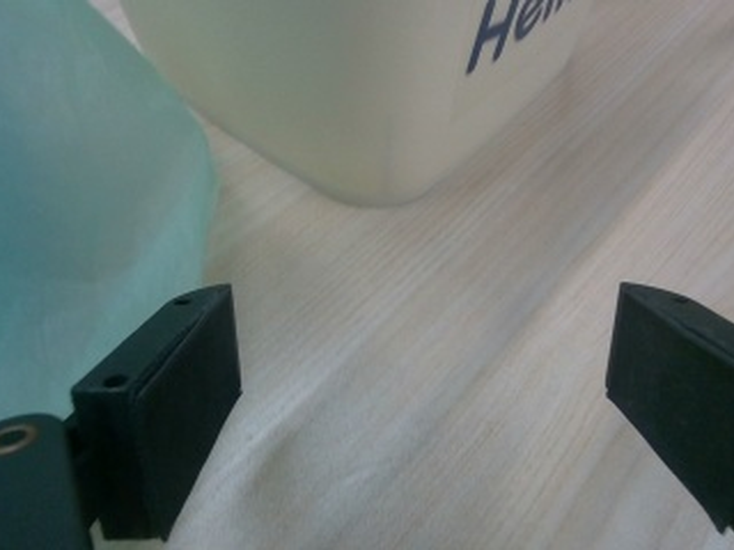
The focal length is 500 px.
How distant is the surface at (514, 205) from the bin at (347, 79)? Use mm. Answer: 71 mm
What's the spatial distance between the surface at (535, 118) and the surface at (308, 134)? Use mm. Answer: 93 mm
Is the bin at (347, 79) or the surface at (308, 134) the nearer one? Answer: the bin at (347, 79)
